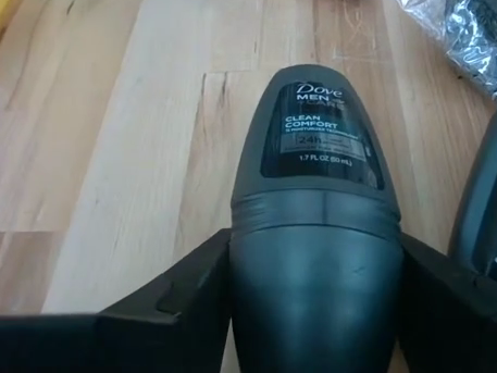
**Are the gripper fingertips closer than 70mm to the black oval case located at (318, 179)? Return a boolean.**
true

